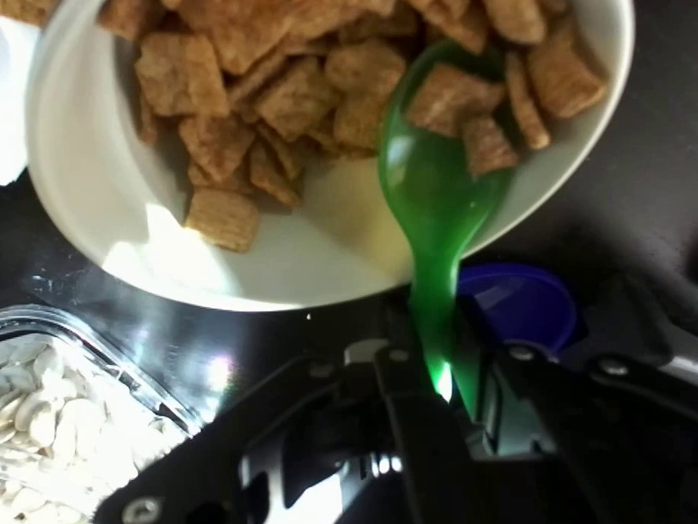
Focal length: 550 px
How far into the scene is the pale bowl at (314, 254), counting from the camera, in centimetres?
roughly 15.6 cm

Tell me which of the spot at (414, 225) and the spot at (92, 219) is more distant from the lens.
the spot at (414, 225)

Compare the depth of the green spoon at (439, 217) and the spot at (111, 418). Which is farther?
the spot at (111, 418)

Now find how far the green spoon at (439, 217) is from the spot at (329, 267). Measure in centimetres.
roughly 3.4 cm

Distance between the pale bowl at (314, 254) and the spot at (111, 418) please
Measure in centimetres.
roughly 15.1 cm

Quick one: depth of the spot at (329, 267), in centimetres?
roughly 15.8 cm

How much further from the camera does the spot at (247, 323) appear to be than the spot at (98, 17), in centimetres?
roughly 14.9 cm

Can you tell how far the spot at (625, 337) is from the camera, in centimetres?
roughly 22.9 cm

